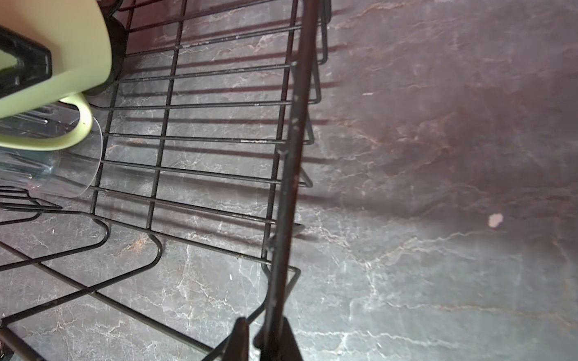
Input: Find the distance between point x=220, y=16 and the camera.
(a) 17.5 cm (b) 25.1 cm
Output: b
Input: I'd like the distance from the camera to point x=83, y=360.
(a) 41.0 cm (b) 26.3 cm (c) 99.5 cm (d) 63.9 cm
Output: b
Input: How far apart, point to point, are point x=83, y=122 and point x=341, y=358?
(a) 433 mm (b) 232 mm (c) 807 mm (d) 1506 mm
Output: b
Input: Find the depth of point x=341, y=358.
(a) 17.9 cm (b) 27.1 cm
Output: a
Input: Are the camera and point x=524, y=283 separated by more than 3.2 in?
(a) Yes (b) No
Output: a
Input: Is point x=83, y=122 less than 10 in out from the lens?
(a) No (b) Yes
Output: b
